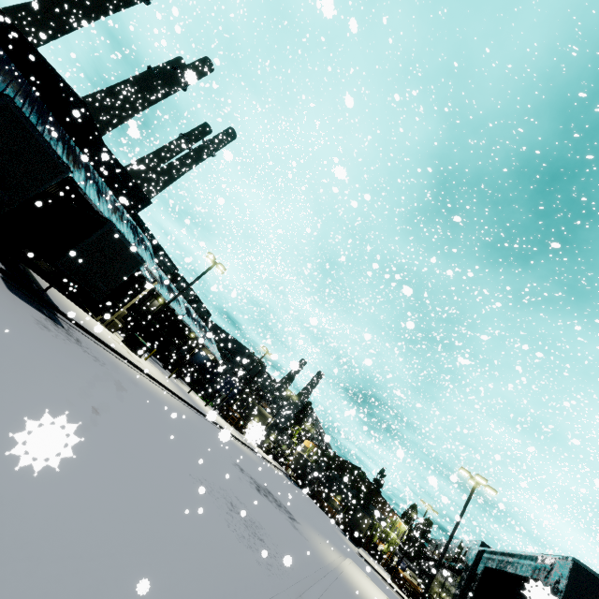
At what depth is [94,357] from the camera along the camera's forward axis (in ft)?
43.8

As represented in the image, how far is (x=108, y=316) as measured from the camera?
21.0 ft

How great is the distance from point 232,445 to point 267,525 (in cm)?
1555

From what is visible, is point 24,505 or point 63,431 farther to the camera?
point 24,505

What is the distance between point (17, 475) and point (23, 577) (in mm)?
1567

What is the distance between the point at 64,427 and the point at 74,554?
3.25 m

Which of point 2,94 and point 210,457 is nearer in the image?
point 2,94

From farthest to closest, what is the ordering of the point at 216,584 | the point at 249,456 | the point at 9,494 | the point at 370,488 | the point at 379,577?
the point at 370,488
the point at 379,577
the point at 249,456
the point at 216,584
the point at 9,494

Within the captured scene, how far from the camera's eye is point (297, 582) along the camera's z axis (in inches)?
377

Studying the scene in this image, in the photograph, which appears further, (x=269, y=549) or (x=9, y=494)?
(x=269, y=549)

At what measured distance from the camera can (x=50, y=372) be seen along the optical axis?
8.12 metres

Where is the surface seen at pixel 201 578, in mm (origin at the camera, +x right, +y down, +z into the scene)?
(-1842, 5262, 5641)

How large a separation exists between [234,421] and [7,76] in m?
39.8

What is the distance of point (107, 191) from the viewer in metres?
25.2

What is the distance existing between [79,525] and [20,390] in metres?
3.42

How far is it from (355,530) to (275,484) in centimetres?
2398

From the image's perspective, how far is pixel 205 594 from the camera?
17.5ft

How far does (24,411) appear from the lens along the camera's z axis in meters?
5.64

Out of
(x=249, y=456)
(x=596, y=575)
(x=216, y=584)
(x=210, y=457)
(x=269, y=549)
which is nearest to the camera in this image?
(x=216, y=584)

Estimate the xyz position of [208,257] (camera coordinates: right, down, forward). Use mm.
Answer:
(-8179, -3733, 26844)

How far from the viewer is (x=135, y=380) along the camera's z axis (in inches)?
650

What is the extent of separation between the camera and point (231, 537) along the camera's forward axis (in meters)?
8.55

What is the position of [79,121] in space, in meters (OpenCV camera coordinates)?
(-16.52, -13.37, 22.45)
